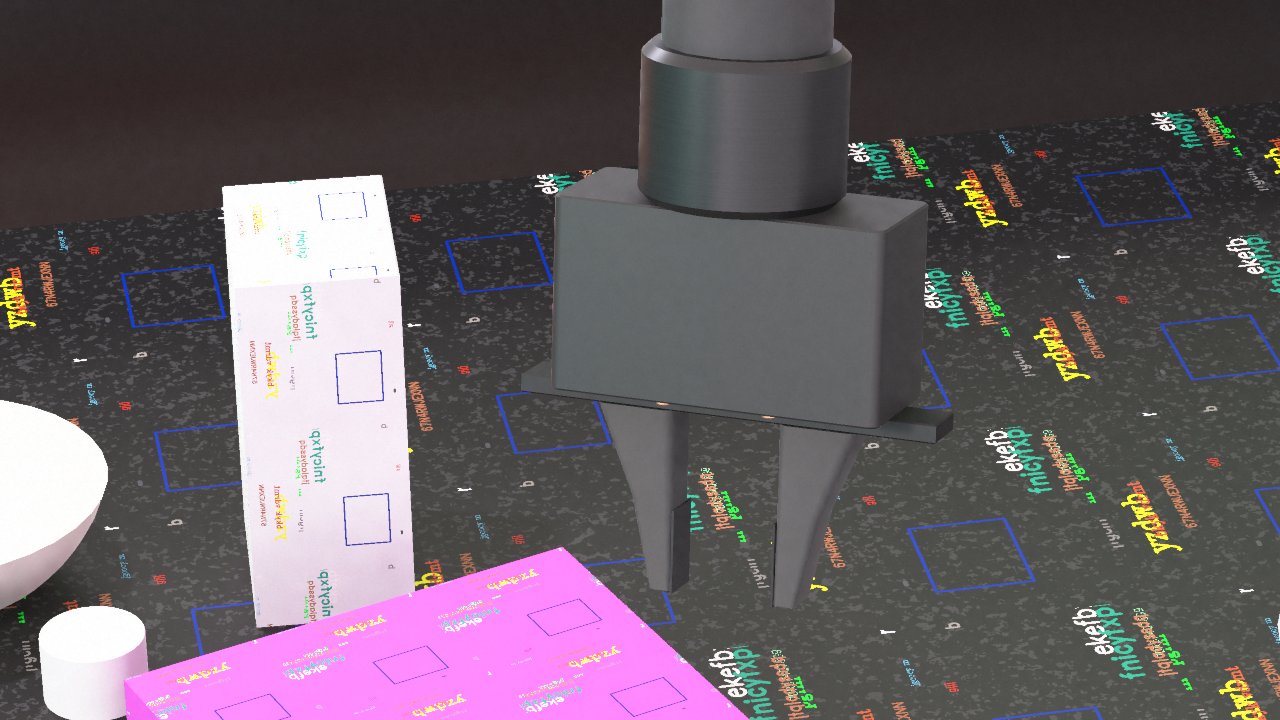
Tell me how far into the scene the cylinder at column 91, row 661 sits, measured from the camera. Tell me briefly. Roughly 2.09 metres from the viewpoint.
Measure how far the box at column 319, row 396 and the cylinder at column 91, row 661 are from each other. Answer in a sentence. It's about 0.14 metres.
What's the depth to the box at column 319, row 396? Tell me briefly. 2.12 metres or so.
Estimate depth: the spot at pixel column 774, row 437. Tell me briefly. Looks like 2.30 metres.
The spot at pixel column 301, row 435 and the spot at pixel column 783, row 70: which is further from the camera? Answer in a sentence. The spot at pixel column 301, row 435 is more distant.
